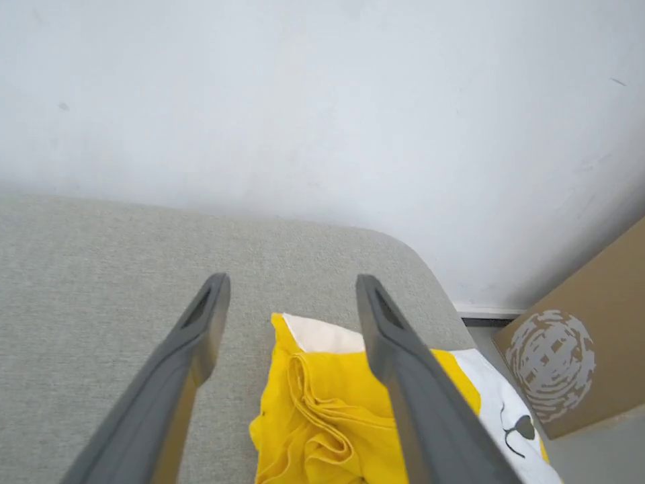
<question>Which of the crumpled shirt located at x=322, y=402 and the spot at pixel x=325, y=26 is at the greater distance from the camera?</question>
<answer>The spot at pixel x=325, y=26.</answer>
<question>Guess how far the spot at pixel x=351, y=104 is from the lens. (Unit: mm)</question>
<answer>417 mm.</answer>
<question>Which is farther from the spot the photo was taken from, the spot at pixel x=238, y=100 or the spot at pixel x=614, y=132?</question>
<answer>The spot at pixel x=614, y=132.</answer>
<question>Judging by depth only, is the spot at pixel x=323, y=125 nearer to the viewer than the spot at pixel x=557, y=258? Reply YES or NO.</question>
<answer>YES.</answer>
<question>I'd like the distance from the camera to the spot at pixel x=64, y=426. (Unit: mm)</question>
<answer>168 mm.</answer>
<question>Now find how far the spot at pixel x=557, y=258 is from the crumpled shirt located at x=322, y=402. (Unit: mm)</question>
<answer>731 mm.</answer>
